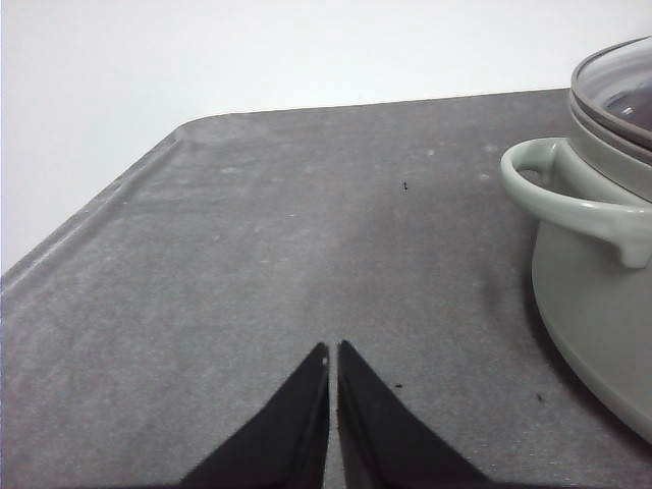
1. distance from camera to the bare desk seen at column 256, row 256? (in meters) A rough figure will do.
About 0.40 m.
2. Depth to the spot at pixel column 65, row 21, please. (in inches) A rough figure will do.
About 28 in.
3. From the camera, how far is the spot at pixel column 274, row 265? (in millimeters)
It's 384 mm away.
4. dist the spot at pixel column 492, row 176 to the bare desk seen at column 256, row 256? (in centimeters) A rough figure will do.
Best guess: 25 cm.
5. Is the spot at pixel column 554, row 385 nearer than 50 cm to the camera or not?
Yes
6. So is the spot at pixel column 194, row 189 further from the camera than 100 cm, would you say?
No
